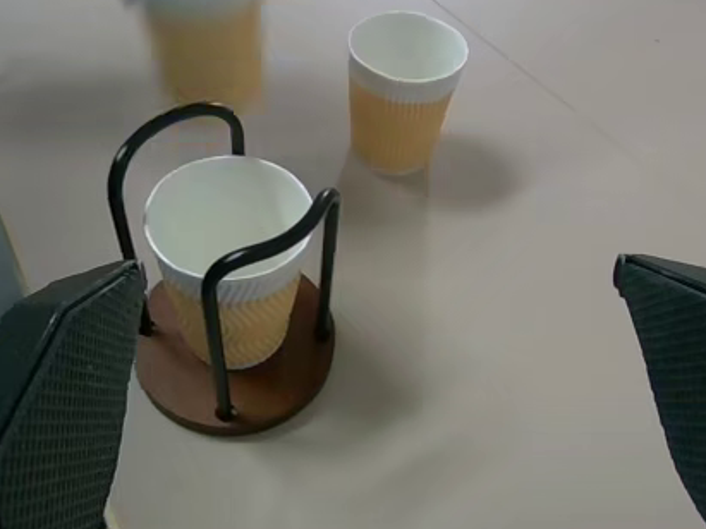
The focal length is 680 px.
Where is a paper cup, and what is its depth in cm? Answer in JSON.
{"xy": [409, 59], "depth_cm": 42.7}
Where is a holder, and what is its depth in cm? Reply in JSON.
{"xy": [287, 382], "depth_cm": 32.9}
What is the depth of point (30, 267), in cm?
37.6
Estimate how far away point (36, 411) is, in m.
0.066
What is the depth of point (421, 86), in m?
0.381
